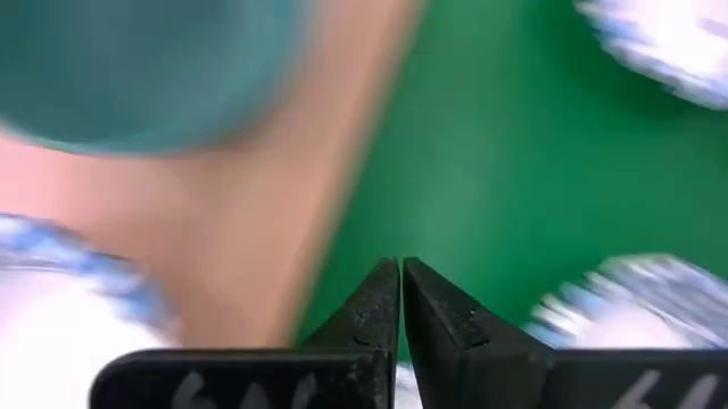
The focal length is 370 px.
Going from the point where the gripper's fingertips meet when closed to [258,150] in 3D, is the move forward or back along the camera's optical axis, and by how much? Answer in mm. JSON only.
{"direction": "forward", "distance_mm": 89}

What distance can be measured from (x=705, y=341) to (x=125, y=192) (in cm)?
36.3

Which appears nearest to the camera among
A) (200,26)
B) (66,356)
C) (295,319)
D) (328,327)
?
(328,327)

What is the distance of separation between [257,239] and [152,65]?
0.356ft

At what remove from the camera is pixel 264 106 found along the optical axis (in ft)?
0.66

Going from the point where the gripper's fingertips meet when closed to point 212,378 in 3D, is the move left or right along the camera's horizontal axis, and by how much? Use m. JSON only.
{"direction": "left", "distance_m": 0.025}

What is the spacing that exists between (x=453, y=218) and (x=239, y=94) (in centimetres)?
15.3

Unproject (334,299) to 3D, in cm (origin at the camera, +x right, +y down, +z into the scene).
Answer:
(-2.1, 6.0, 24.3)

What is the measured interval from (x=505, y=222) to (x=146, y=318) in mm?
218

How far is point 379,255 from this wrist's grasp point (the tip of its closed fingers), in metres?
0.14

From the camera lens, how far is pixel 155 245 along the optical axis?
19.2cm

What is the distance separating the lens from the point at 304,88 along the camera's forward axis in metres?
0.20

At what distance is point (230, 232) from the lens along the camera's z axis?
195 millimetres

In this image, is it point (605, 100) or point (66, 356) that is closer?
point (66, 356)

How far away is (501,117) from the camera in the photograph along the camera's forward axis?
25.8 centimetres

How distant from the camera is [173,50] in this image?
0.646 feet

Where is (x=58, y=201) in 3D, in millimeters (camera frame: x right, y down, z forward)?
(-161, -4, 190)

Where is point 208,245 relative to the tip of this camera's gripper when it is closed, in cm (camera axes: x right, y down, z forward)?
(-9.4, 0.1, 8.4)

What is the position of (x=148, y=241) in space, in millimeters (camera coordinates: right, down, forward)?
(-115, 17, 192)

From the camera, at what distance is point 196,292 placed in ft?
0.63

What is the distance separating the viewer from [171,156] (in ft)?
0.64

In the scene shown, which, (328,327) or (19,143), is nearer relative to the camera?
(328,327)

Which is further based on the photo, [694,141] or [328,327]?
[694,141]

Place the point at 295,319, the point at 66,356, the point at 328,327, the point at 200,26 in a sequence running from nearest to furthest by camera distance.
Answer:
the point at 328,327, the point at 66,356, the point at 200,26, the point at 295,319

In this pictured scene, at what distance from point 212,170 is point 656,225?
29.7cm

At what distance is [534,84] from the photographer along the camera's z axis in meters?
0.26

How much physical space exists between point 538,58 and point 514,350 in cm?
26.3
